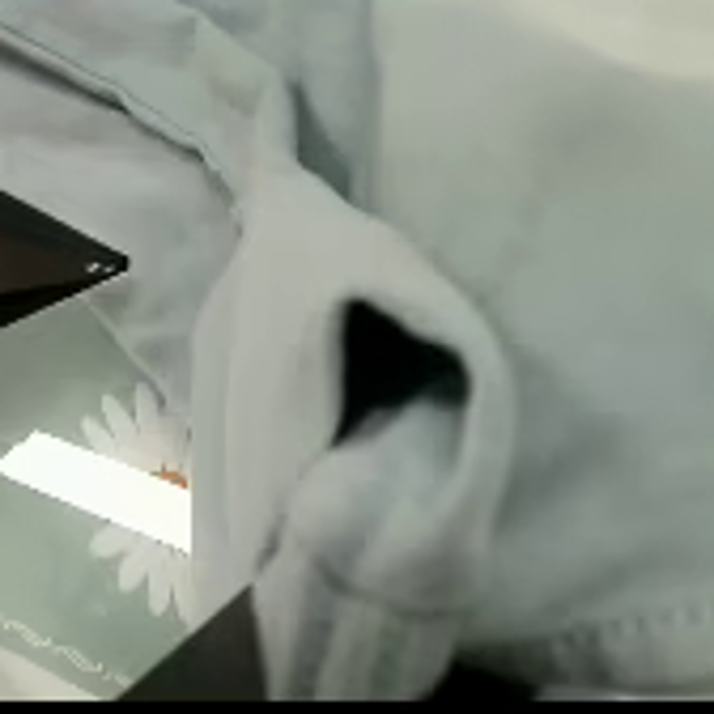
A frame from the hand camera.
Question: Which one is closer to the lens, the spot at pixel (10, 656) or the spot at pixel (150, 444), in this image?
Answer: The spot at pixel (150, 444).

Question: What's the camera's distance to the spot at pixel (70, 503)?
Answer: Around 491 millimeters.

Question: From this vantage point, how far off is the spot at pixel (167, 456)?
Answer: Around 454 millimeters.

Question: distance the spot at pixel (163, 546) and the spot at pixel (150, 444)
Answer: Around 55 millimeters.

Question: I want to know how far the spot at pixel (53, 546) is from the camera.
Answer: Around 505 millimeters.

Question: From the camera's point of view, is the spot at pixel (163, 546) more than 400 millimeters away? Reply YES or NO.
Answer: YES.

